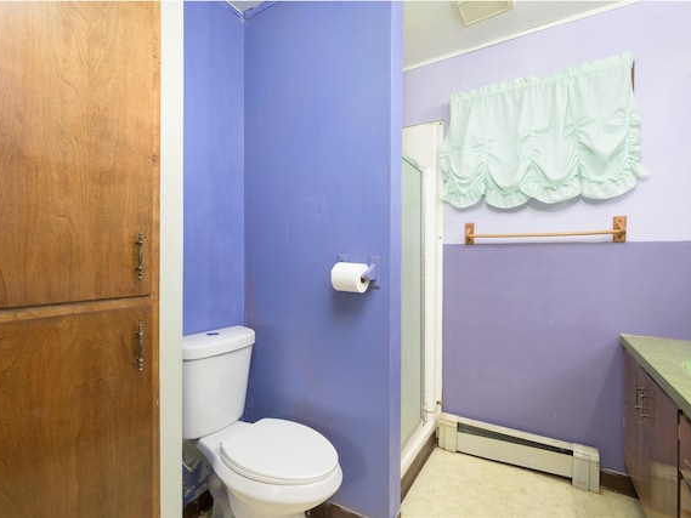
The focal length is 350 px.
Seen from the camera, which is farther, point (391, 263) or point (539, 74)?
point (539, 74)

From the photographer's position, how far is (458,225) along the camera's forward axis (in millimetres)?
2175

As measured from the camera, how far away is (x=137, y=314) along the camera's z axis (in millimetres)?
962

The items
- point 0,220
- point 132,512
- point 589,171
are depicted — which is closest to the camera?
point 0,220

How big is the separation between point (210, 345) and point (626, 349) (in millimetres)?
1876

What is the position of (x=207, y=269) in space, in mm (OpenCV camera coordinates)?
(-639, 50, 1584)

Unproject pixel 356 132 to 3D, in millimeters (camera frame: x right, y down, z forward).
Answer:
(43, -529, 1469)

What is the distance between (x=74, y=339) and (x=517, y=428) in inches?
85.0

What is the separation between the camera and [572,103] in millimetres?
1853

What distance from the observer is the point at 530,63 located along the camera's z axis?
6.52 feet

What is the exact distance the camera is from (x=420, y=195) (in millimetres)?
2112

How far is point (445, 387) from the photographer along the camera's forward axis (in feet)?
7.27

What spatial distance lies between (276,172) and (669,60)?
6.31ft

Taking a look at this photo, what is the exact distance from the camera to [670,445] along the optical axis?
114 cm

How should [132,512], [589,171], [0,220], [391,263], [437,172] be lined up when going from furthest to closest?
1. [437,172]
2. [589,171]
3. [391,263]
4. [132,512]
5. [0,220]

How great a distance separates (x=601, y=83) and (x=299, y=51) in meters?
1.49

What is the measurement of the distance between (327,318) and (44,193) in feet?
3.51

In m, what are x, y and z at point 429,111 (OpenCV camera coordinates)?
(0.53, -0.95, 2.26)

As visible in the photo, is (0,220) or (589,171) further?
(589,171)

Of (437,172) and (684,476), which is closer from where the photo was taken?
(684,476)

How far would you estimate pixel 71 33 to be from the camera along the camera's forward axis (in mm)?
810

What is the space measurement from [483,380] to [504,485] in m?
0.52

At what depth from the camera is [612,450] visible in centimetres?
183
